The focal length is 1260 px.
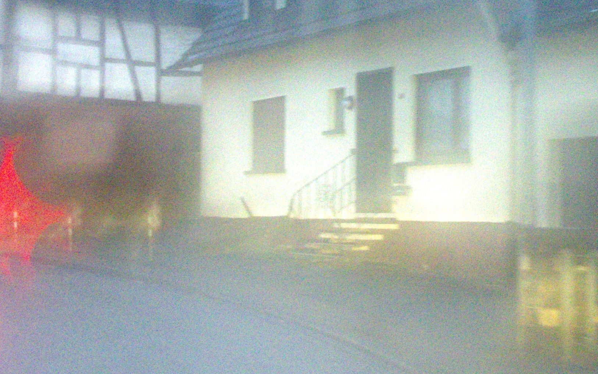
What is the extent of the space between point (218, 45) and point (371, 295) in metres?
10.7

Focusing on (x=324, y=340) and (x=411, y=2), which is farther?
(x=411, y=2)

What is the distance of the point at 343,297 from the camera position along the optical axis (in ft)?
50.8

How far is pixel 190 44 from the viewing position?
27751 mm

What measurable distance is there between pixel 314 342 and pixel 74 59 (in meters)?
16.2

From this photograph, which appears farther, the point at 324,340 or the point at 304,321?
the point at 304,321

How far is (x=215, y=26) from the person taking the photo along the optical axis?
91.8ft

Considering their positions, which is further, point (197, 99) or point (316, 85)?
point (197, 99)

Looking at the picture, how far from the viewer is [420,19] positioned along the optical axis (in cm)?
1929

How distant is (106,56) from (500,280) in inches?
483

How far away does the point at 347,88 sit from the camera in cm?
2130

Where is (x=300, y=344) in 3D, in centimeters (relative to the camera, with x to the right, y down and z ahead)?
(1, 138, 1108)

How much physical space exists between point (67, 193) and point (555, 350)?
17654 mm

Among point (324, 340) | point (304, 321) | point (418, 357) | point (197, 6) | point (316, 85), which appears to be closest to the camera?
point (418, 357)

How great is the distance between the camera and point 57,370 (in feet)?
32.2

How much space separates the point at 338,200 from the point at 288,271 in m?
4.04

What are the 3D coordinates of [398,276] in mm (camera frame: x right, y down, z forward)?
(1410, 1259, 17886)

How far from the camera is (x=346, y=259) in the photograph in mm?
19146

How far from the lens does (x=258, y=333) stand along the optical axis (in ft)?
40.5

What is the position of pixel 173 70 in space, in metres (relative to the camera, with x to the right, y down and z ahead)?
(-2.74, -2.53, 27.52)

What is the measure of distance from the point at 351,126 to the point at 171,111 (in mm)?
7198

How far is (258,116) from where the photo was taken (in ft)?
80.1

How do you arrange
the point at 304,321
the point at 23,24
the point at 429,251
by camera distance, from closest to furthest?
the point at 304,321 < the point at 429,251 < the point at 23,24
